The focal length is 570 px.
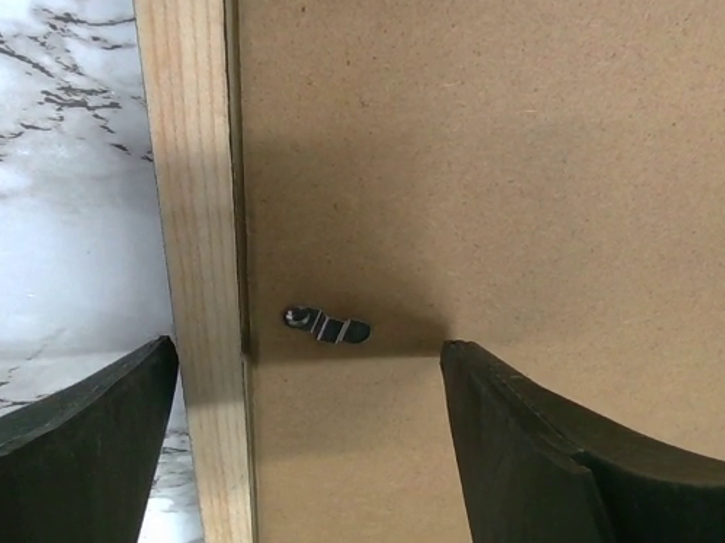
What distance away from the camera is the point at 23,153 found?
120mm

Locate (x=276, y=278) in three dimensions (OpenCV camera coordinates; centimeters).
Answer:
(-2.2, 0.2, 14.3)

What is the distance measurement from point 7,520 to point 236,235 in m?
0.070

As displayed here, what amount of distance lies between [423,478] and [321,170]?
116 mm

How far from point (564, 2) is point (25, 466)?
0.130 m

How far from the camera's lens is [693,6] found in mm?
128

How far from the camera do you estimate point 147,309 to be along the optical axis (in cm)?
14.8

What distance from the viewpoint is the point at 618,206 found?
151mm

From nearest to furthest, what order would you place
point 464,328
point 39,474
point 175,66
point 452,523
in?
point 39,474 → point 175,66 → point 464,328 → point 452,523

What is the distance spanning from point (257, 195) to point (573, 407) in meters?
0.080

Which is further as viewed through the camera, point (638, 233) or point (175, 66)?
point (638, 233)

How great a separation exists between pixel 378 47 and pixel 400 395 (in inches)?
3.89

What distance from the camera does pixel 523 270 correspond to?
0.156m

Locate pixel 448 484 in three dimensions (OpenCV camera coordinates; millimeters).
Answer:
(29, 73, 196)

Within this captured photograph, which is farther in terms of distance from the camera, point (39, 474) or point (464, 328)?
point (464, 328)

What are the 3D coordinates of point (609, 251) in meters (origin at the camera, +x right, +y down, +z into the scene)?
(0.067, -0.005, 0.158)

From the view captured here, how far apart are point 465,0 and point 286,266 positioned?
0.235 ft

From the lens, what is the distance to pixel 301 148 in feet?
0.419

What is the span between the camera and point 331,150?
0.129m

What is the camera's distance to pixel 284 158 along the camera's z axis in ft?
0.420

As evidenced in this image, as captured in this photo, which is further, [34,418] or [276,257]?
[276,257]

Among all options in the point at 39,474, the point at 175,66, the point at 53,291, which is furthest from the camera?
the point at 53,291

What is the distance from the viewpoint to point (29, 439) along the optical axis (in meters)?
0.079
